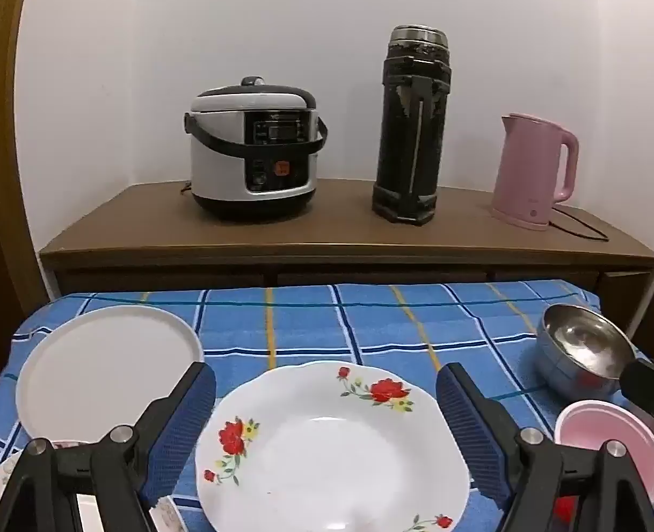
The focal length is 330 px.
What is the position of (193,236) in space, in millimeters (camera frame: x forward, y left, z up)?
(428, 183, 41)

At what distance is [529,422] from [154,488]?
299mm

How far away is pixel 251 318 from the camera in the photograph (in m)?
0.347

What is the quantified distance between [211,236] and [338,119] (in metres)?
0.465

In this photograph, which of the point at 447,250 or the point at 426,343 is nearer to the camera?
the point at 426,343

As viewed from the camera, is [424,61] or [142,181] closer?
[424,61]

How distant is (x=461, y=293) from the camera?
1.405 feet

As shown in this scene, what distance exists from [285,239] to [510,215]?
1.525 ft

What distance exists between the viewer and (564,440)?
18.5 cm

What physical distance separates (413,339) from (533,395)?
14.3cm

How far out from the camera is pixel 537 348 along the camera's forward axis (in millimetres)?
274

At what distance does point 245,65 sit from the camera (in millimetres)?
638

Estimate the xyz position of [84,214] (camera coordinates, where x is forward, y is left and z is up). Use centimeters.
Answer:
(50.0, 46.0, 10.2)

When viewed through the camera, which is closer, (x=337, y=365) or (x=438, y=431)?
(x=438, y=431)

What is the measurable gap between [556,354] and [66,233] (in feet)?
2.234

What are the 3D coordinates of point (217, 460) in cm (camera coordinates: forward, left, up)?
(17.5, 7.0, -12.3)

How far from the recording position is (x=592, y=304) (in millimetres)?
457

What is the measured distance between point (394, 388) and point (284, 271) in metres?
0.245

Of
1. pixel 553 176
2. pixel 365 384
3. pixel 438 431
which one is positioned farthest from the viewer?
pixel 553 176

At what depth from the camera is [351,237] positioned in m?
0.457

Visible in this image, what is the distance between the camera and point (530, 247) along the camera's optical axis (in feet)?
1.607

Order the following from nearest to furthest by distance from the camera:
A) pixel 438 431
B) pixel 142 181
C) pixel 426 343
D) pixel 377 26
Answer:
pixel 438 431, pixel 426 343, pixel 377 26, pixel 142 181

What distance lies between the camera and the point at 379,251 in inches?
17.45
